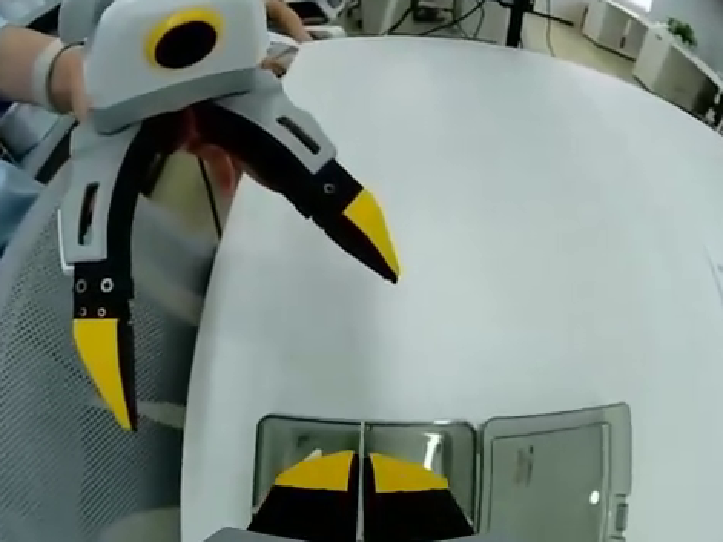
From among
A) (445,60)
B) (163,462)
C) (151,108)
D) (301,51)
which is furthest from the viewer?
(301,51)

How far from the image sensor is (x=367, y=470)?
9.5 centimetres

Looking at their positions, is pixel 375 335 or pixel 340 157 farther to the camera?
pixel 340 157

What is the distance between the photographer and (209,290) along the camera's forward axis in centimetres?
24.7

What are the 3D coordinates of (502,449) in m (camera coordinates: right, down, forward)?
(0.079, 0.097, 0.148)

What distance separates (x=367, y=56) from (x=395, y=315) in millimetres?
436

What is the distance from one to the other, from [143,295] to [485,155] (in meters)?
0.334

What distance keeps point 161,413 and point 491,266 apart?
0.286m

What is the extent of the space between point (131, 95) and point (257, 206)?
20.4 centimetres

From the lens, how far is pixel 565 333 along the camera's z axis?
0.675 feet

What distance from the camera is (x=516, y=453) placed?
14.7cm

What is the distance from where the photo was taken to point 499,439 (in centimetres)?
15.0

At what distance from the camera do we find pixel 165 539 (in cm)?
15.9

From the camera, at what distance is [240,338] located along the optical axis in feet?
0.739

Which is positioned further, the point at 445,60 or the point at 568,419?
the point at 445,60

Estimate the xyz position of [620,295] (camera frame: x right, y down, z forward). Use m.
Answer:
(0.225, 0.013, 0.216)

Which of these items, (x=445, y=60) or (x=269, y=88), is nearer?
(x=269, y=88)

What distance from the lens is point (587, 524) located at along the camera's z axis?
0.387 ft

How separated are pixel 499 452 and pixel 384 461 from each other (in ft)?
0.295

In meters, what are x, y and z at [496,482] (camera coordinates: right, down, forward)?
(0.075, 0.114, 0.139)

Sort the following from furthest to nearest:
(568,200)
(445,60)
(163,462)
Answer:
(445,60) > (568,200) > (163,462)

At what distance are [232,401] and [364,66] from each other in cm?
46.3

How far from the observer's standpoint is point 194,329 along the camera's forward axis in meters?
0.242
